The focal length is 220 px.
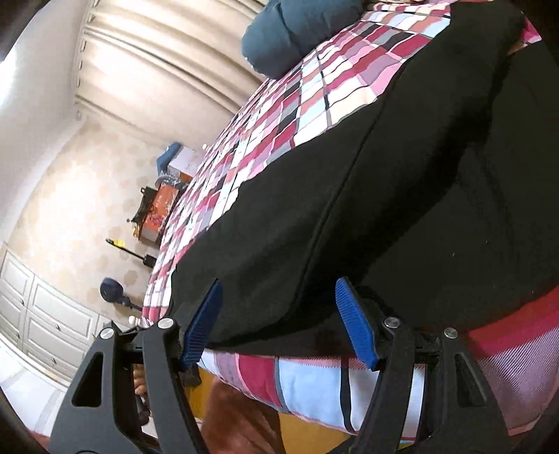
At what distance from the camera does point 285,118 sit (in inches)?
16.86

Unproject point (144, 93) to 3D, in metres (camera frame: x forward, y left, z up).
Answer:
(1.424, 1.261, 1.240)

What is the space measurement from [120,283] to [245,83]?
7.191ft

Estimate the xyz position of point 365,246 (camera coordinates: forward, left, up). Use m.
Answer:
(0.127, -0.054, -0.013)

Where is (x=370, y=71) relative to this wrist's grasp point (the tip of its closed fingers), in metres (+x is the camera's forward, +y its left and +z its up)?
(0.108, -0.134, 0.266)

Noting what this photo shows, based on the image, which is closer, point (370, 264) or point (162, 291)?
point (370, 264)

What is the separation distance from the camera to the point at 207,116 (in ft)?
5.431

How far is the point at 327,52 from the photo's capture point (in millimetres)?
460

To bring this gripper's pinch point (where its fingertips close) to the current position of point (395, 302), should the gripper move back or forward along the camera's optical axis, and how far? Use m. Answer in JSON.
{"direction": "back", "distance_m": 0.028}

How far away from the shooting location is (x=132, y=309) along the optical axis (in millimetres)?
1647

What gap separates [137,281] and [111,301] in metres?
0.379

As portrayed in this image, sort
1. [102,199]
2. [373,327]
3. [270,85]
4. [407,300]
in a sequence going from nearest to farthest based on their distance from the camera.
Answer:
[373,327] → [407,300] → [270,85] → [102,199]

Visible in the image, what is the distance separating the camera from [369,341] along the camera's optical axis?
0.214 ft

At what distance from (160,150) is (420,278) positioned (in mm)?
2835

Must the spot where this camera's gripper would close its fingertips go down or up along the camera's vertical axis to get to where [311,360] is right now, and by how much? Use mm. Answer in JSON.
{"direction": "down", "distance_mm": 59}

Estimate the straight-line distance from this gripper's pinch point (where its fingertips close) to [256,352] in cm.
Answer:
9.7

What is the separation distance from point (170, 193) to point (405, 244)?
7.473 ft

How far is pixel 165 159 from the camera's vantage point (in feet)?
6.447

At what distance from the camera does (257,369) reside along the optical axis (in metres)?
0.171

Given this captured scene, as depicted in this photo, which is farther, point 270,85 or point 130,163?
point 130,163

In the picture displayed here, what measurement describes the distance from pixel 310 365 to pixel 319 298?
0.051m

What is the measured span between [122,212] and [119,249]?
0.416m

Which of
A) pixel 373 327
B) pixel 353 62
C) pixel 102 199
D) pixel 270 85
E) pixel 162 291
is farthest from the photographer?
pixel 102 199

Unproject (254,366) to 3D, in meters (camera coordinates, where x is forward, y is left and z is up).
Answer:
(0.176, 0.025, -0.137)

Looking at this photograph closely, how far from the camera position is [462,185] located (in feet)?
0.306

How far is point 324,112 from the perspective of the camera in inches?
11.32
